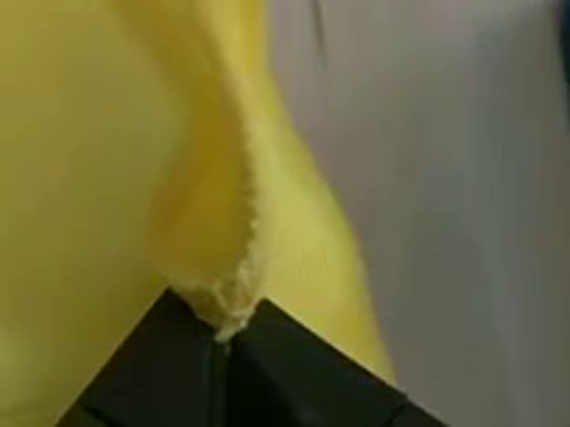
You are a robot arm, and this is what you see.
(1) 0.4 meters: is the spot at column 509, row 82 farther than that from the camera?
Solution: No
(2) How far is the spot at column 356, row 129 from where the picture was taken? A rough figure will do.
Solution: 0.22 meters
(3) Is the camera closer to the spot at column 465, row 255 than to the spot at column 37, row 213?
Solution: No
